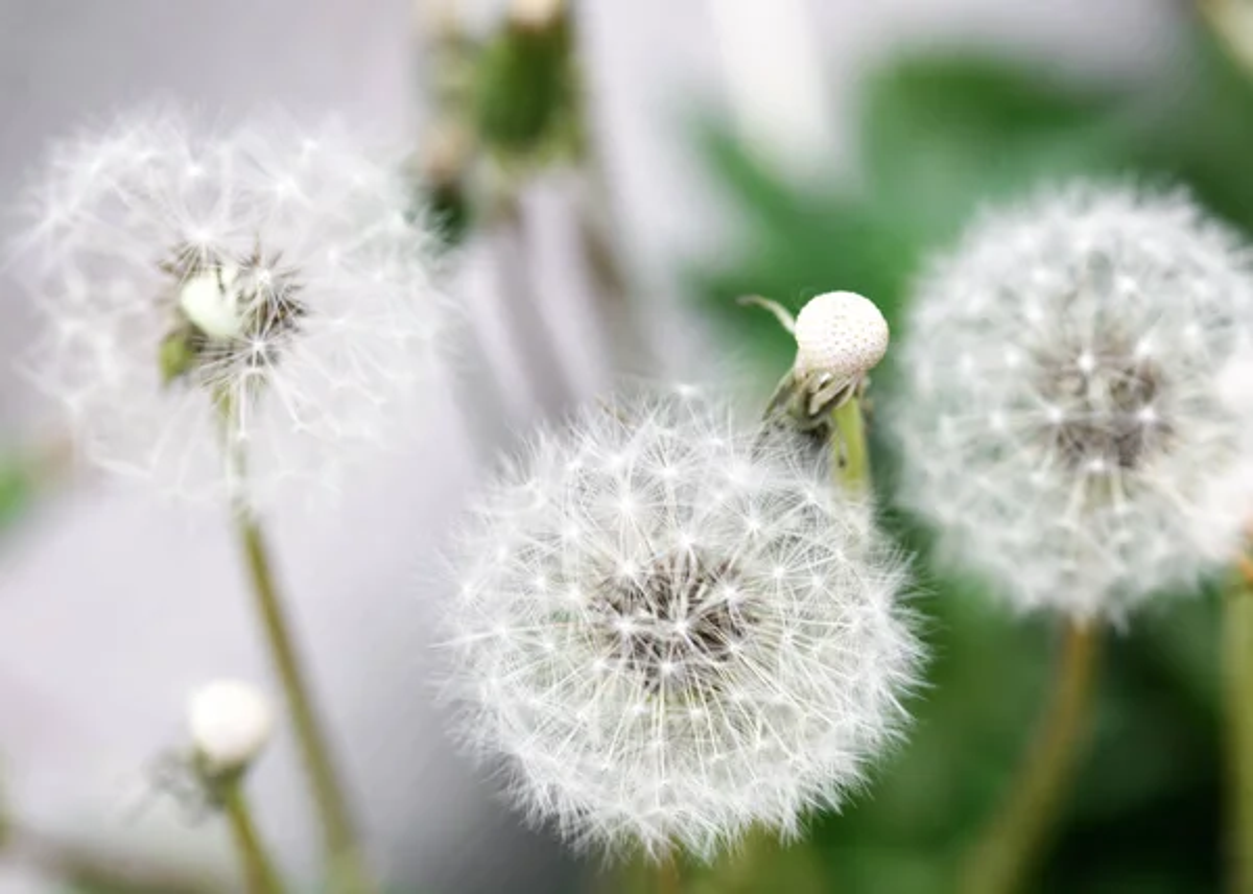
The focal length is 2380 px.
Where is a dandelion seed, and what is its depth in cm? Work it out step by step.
Pixel: (677, 633)
Edges: (473, 525), (886, 742)
Size in the image = √((886 − 473)² + (742 − 525)²) = 467 px
Physical size ≈ 4.4 cm
Distance from the camera = focal length × physical size / size in the image = 2380 × 4.4 / 467 = 22.4 cm
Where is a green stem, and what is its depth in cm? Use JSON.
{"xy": [850, 448], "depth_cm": 21.9}
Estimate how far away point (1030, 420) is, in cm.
26.0
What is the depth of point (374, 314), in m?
0.243
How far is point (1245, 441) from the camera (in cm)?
26.3
